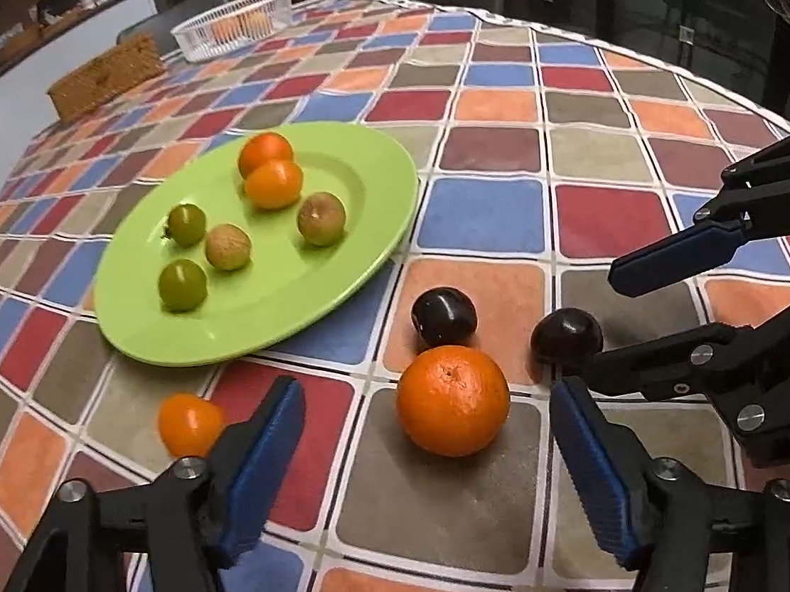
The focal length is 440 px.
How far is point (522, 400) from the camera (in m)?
0.17
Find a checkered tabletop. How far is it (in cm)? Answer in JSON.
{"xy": [610, 214], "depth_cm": 23.7}
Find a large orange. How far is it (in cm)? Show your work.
Position in the image: (451, 399)
Edges: (396, 401), (509, 401)
Size in the image = 509 - 396 = 113 px
Actual size ≈ 3.8 cm
Distance = focal length * actual size / size in the image = 440 * 3.8 / 113 = 14.8 cm
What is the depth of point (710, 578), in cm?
10.0
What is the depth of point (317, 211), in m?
0.22
